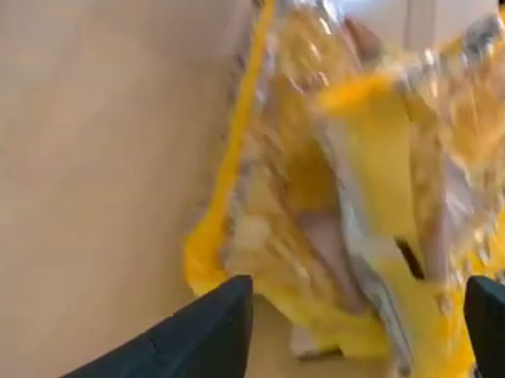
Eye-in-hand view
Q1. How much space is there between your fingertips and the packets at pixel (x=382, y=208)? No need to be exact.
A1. The gap is 0.03 meters.

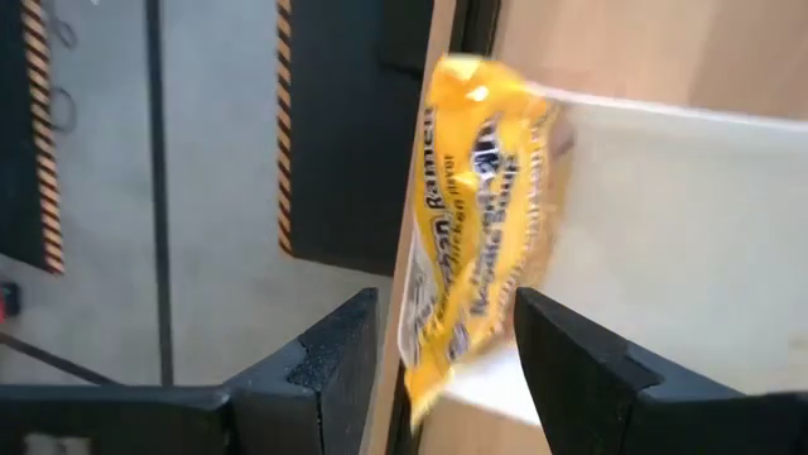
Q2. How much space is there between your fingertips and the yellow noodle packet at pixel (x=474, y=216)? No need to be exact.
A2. The gap is 0.04 meters.

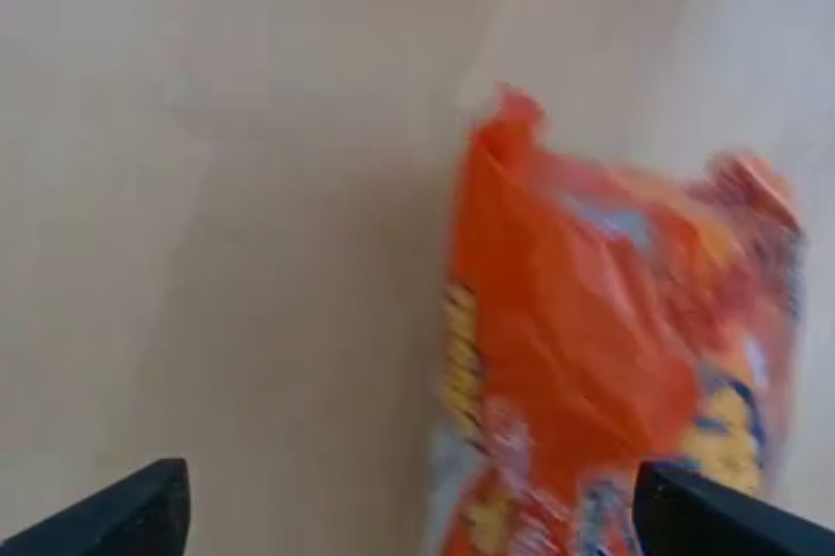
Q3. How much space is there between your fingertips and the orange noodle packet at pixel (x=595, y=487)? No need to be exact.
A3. The gap is 0.04 meters.

